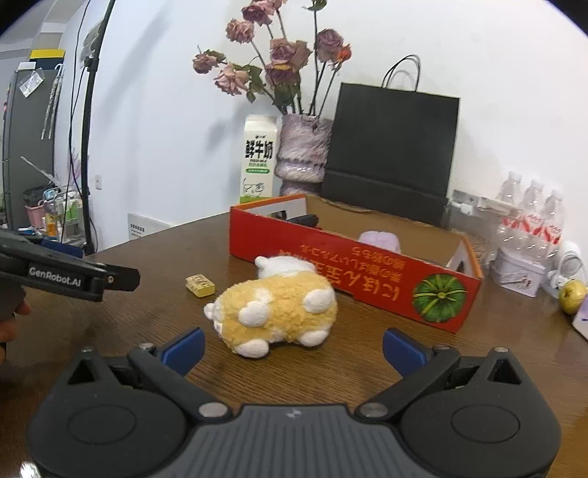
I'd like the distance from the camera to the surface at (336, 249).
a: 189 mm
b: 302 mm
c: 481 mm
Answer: b: 302 mm
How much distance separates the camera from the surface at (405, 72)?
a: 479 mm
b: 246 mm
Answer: a: 479 mm
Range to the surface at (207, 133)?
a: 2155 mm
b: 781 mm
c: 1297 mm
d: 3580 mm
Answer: b: 781 mm
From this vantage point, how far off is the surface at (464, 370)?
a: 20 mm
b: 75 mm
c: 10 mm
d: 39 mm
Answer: b: 75 mm
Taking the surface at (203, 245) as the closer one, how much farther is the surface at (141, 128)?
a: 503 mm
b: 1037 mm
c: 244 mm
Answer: a: 503 mm
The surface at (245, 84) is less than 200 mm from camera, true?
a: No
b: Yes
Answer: a: No
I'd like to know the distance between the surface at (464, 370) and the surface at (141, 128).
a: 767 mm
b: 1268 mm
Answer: b: 1268 mm
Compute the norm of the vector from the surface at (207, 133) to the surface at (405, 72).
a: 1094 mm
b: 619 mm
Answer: b: 619 mm
